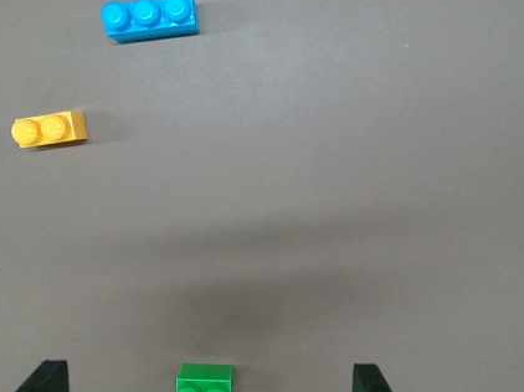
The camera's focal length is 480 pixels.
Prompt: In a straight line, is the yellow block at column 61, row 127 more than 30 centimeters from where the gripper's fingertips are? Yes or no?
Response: yes

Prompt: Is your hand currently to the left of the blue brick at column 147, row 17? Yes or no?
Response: no

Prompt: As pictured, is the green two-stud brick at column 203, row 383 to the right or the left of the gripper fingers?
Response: left

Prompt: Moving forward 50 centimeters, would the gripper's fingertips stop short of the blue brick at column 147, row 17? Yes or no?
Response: no

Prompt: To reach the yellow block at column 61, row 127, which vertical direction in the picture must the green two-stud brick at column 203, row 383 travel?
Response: up

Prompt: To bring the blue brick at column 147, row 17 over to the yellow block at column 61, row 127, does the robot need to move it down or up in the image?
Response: down

